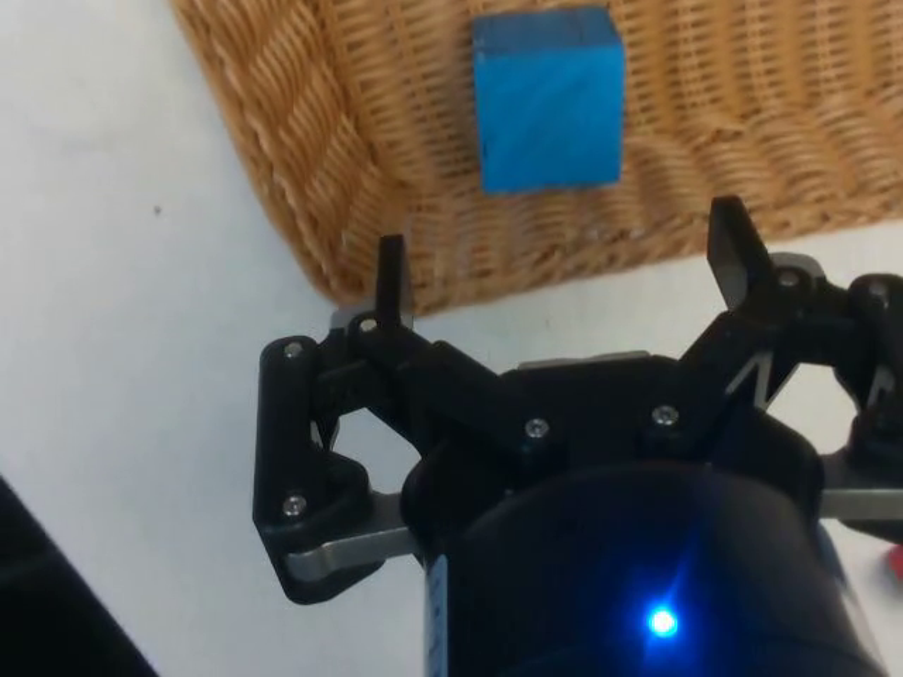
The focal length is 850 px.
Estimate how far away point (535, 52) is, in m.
0.281
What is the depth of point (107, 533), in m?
0.523
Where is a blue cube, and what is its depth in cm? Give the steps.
Location: (546, 66)
Opposite edges: (476, 105), (623, 93)
Span in pixels = √((623 − 476)² + (105 − 93)²) = 147 px
Physical span ≈ 4.9 cm
Depth = focal length × physical span ÷ span in pixels = 850 × 4.9 ÷ 147 = 28.3 cm
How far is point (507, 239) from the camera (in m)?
0.350
